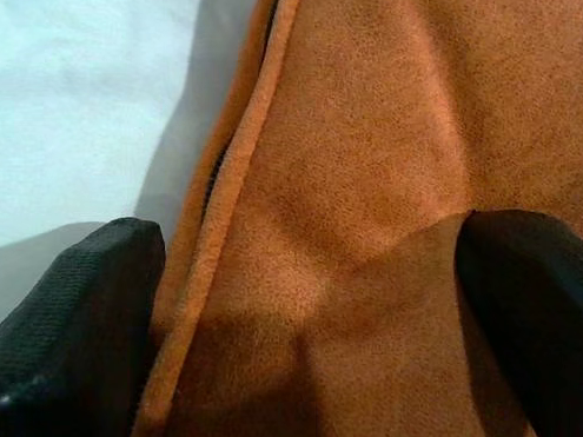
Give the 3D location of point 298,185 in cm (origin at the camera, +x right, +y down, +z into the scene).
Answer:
(0.1, -0.6, 9.0)

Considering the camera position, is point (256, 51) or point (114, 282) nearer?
point (114, 282)

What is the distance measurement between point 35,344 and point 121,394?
1.7cm

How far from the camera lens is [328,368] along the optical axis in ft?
0.290

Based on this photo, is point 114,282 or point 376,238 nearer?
point 114,282

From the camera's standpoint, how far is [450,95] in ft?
0.325

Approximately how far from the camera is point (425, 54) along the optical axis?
9.8 cm

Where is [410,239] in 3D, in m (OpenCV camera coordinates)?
(0.024, 0.004, 0.097)

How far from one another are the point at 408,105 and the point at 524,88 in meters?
0.025

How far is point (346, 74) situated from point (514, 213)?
41mm

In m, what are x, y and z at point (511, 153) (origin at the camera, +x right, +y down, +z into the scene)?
(0.046, -0.013, 0.099)

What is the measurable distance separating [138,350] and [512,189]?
79 millimetres

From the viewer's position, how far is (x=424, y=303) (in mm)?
95

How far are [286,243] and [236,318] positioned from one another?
0.65 inches

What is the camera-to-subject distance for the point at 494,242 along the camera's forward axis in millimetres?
86

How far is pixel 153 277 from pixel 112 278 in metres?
0.015

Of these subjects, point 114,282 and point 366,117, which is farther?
point 366,117

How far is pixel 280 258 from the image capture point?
0.089 meters

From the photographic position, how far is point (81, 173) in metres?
0.113

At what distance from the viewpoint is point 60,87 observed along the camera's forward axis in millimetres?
116

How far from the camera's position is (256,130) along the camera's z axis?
8.7 centimetres
